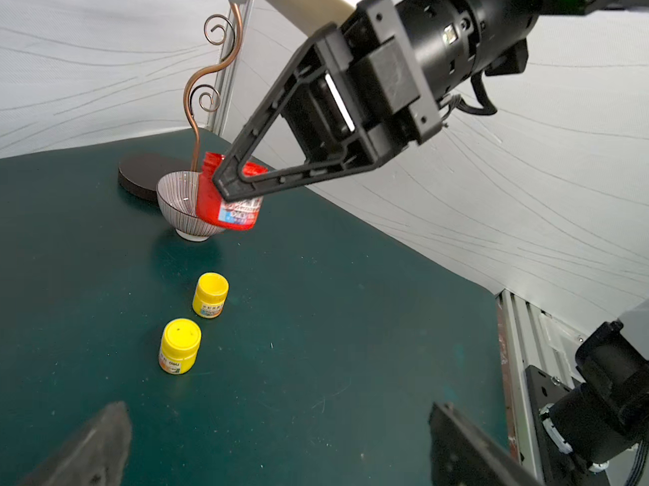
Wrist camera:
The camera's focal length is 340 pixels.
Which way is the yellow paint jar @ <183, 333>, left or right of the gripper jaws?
left

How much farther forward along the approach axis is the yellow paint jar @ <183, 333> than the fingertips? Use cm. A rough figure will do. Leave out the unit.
17

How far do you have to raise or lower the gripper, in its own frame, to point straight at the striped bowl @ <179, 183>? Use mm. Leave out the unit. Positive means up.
-63

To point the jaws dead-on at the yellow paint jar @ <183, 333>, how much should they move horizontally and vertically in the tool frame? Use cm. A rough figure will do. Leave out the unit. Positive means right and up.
-9, -12

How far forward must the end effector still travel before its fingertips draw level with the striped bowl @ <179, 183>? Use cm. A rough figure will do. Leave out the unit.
38

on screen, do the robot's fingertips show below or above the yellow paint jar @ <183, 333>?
below

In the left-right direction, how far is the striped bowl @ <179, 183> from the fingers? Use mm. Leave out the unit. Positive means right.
-143

